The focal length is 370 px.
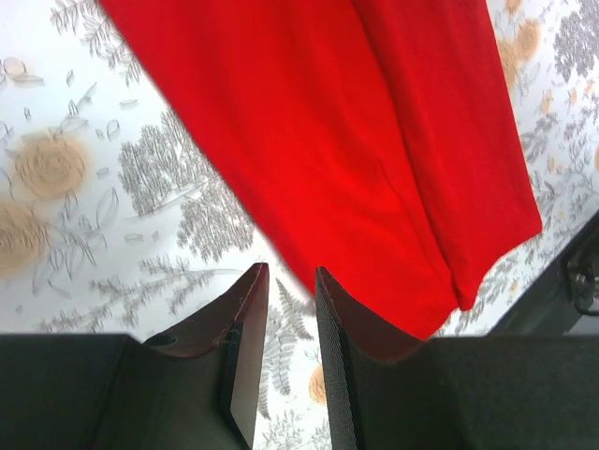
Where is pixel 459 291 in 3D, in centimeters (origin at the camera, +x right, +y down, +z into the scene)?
(14.9, 5.6, 32.5)

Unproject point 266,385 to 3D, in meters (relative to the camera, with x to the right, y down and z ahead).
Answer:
(-0.018, 0.112, 0.261)

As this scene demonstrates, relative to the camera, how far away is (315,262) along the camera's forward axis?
0.830ft

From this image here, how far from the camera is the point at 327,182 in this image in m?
0.242

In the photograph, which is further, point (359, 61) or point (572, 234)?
point (572, 234)

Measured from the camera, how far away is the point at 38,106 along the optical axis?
0.165 metres

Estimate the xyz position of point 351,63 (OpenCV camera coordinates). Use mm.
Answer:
(37, -104, 230)

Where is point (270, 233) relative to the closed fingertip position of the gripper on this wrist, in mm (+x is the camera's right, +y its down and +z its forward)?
(-13, -15, 84)

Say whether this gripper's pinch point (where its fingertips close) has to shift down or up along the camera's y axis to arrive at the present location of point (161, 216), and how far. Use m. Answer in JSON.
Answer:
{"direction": "up", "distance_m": 0.025}

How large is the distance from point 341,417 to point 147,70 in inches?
7.04

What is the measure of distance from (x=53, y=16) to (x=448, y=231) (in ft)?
0.962

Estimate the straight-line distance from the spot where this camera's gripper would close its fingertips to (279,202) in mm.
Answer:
87

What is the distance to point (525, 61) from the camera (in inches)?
12.47

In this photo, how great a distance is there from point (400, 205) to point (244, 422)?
0.722ft

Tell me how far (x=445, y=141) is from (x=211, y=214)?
19.0 centimetres

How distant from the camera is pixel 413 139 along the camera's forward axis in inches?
10.48

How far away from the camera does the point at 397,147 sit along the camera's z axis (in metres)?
0.264

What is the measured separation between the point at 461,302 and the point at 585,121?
0.243 metres

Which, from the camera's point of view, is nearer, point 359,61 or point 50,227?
point 50,227

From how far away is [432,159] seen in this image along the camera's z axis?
0.276 metres

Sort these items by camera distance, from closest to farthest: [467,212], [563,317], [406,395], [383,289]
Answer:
[406,395] < [383,289] < [467,212] < [563,317]

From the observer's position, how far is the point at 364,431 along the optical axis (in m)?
0.061

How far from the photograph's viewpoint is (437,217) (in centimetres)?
29.9

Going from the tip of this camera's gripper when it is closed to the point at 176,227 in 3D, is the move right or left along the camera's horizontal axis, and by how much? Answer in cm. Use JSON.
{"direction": "left", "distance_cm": 6.4}

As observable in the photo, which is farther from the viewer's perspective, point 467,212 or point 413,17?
point 467,212

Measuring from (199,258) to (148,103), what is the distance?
8.9cm

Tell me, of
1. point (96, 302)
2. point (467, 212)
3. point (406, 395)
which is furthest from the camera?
point (467, 212)
